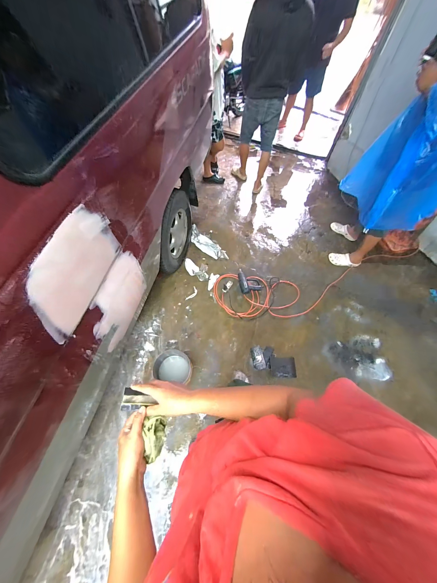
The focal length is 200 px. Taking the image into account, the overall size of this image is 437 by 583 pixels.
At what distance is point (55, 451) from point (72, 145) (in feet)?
3.525

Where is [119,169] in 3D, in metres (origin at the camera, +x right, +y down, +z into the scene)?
(-0.356, -0.438, 0.733)

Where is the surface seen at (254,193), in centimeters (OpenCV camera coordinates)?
(43.7, -117.8, 245.5)

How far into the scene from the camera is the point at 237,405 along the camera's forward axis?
1.426 ft

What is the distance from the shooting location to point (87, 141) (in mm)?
590

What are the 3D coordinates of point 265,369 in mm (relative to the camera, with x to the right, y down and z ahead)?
(333, 554, 1456)

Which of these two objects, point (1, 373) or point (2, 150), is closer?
point (2, 150)

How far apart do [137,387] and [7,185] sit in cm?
53.3

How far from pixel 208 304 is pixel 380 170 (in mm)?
1582

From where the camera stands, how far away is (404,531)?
0.143 m

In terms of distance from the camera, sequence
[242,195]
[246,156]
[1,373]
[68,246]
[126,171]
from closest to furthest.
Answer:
[1,373] < [68,246] < [126,171] < [246,156] < [242,195]

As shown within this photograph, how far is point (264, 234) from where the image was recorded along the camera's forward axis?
2061mm

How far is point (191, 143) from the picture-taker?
1.516 m

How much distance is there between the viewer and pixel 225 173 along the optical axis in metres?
2.594

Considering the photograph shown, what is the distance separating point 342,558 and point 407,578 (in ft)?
0.122

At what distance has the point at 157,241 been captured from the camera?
1218 mm

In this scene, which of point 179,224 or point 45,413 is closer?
point 45,413

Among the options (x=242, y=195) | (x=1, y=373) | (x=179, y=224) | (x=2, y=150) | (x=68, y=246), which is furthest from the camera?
(x=242, y=195)

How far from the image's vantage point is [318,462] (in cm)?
20.6

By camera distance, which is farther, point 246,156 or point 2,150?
point 246,156

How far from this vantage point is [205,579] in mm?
187

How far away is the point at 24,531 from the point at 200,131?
2404 mm

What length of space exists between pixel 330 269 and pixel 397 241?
74.3cm
